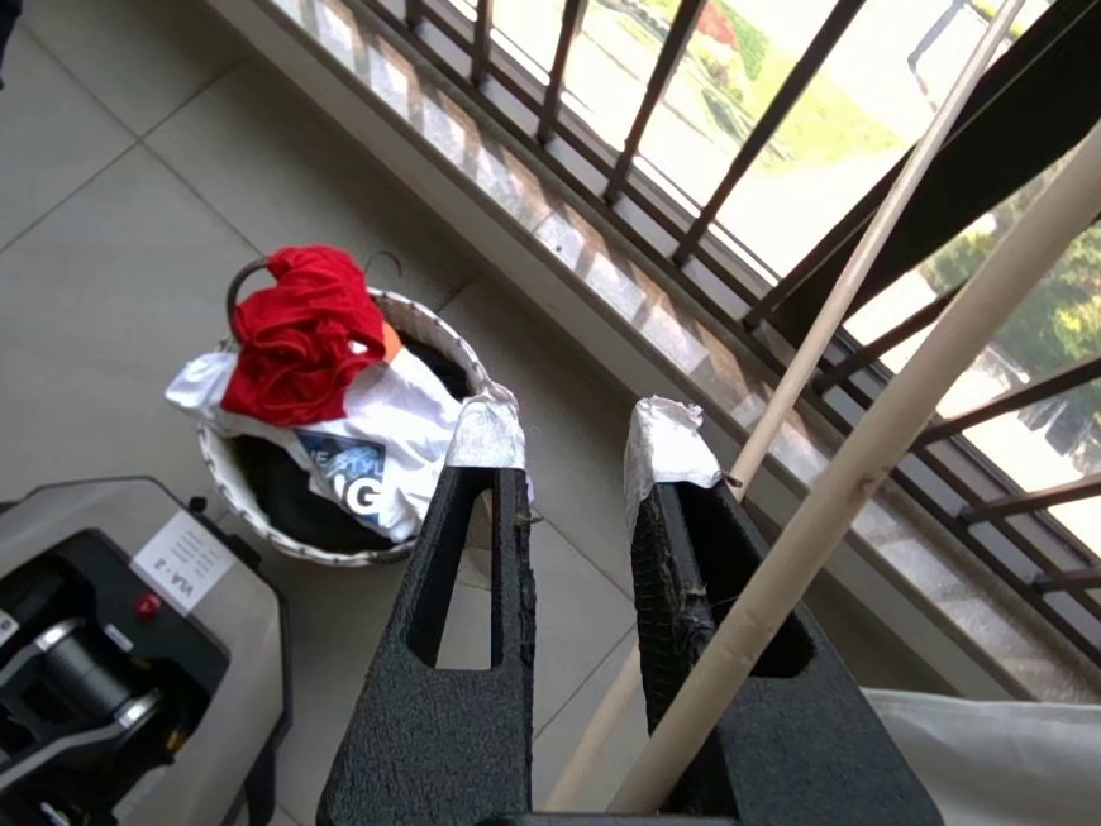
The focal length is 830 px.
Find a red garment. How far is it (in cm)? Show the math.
Location: (303, 319)
Edges: (297, 424), (320, 246)
Size in pixels = √((320 − 297)² + (424 − 246)²) = 179 px
Real size ≈ 22.0 cm
Distance = focal length × real size ÷ size in pixels = 830 × 22.0 ÷ 179 = 102.0 cm
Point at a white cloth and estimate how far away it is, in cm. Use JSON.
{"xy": [1095, 796], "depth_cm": 47.9}
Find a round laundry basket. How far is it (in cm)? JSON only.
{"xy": [415, 321], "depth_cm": 108.8}
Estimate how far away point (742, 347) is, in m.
1.119
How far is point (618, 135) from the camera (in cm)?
110.4
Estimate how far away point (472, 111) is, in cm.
118.9
